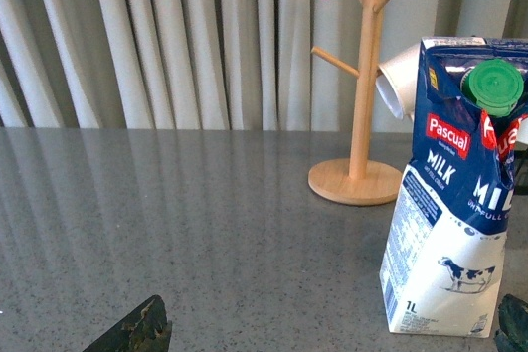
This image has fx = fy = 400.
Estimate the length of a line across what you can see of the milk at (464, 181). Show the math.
Actual span ≈ 19.6 cm
Edges: (438, 333), (490, 39)
Span in the image = √((490 - 438)² + (333 - 39)²) = 299 px
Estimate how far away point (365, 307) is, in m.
0.323
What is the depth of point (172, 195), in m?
0.492
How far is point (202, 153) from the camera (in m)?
0.614
